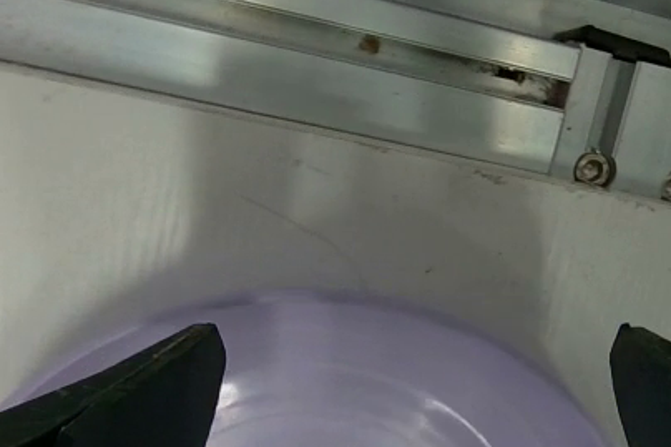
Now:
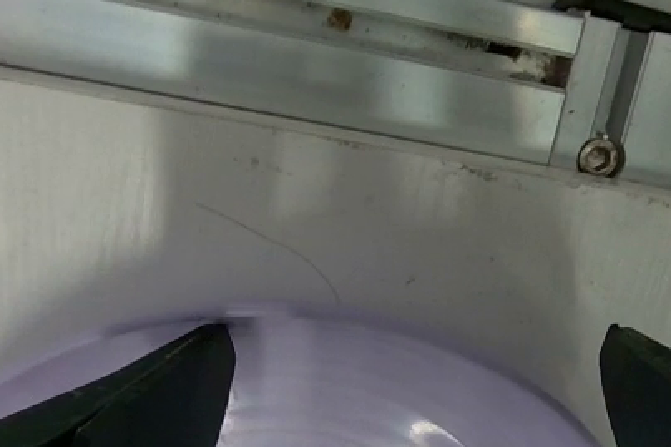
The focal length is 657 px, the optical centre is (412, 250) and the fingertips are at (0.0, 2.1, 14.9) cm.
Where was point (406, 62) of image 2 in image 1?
[425, 82]
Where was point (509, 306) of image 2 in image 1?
[514, 295]
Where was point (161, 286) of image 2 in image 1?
[204, 274]
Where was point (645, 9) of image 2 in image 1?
[633, 42]
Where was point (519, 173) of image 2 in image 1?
[524, 179]
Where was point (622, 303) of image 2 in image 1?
[613, 295]
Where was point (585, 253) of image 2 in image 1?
[581, 250]
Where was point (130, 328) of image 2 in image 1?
[170, 315]
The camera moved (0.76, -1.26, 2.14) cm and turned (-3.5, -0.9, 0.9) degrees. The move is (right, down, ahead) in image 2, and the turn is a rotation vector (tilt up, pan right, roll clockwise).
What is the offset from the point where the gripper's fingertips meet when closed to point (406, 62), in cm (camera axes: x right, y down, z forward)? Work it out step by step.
Same point in image 1: (425, 82)
Lens distortion: small
Corrected for the turn = (425, 82) rotated by (3.5, 0.9, -0.9) degrees = (433, 38)
Parallax in x = 433 − 406 = 27 px
Pixels from centre = 433 − 412 = 21 px
Depth = (focal length × move right − pixels from centre × move ahead) ÷ parallax = (657 × 0.76 − 21 × 2.14) ÷ 27 = (499.32 − 44.94) ÷ 27 = 454.38 ÷ 27 = 16.8 cm
Right of the camera = (x − centre x) × depth ÷ focal length = (406 − 412) × 16.8 ÷ 657 = -0.2 cm
Down from the camera = (y − centre y) × depth ÷ focal length = (62 − 250) × 16.8 ÷ 657 = -4.8 cm
From the fingertips = (right, down, depth) − fingertips = (-0.2, -4.8, 16.8) − (0.0, 2.1, 14.9) = (-0.2, -6.9, 1.9) cm
If I closed now, would that point be between the fingertips? no
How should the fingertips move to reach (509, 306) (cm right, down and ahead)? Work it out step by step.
Same point in image 1: (514, 295)
Lens distortion: small
Corrected for the turn = (514, 295) rotated by (3.5, 0.9, -0.9) degrees = (525, 253)
Parallax in y = 253 − 306 = -53 px
Pixels from centre = 253 − 250 = 3 px
Depth = (focal length × move down − pixels from centre × move ahead) ÷ parallax = (657 × (-1.26) − 3 × 2.14) ÷ (-53) = (-827.82 − 6.42) ÷ (-53) = -834.24 ÷ (-53) = 15.7 cm
Right of the camera = (x − centre x) × depth ÷ focal length = (509 − 412) × 15.7 ÷ 657 = 2.3 cm
Down from the camera = (y − centre y) × depth ÷ focal length = (306 − 250) × 15.7 ÷ 657 = 1.3 cm
From the fingertips = (right, down, depth) − fingertips = (2.3, 1.3, 15.7) − (0.0, 2.1, 14.9) = (2.3, -0.8, 0.8) cm
If I closed now, would that point be between the fingertips? maybe
